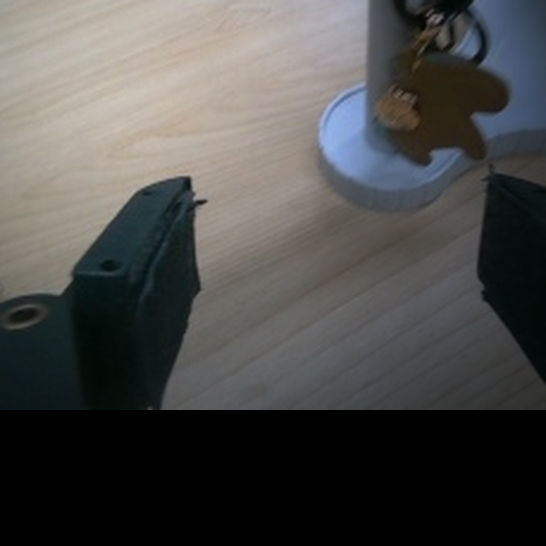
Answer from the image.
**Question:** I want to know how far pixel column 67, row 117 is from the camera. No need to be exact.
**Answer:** About 10 inches

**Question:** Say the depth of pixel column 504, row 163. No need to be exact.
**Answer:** About 8 inches

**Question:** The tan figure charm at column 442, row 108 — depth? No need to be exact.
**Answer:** About 7 inches

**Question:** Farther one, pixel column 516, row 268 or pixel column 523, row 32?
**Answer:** Pixel column 523, row 32

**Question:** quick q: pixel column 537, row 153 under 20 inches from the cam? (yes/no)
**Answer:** Yes

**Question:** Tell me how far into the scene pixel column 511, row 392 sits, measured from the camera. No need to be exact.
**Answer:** About 7 inches

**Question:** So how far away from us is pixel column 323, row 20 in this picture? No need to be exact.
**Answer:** About 11 inches

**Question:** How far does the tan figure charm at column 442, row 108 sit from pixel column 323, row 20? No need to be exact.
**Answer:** About 5 inches

